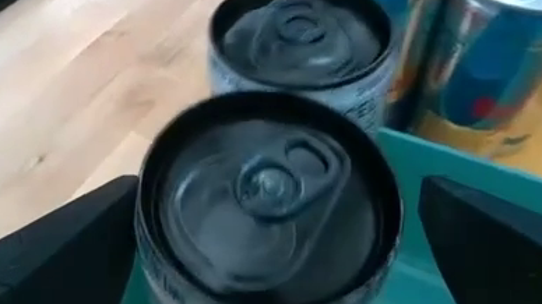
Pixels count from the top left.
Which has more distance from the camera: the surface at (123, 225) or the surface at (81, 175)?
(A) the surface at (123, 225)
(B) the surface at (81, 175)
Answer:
B
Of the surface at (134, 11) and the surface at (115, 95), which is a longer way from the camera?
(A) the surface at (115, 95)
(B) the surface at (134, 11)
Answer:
B
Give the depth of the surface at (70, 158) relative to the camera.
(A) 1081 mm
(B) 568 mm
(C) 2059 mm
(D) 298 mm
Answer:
D
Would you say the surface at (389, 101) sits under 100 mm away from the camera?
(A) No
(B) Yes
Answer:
A
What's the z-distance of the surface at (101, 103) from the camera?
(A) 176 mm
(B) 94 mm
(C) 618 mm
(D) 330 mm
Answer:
D
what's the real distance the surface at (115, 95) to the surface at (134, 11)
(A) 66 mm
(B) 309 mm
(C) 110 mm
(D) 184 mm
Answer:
C
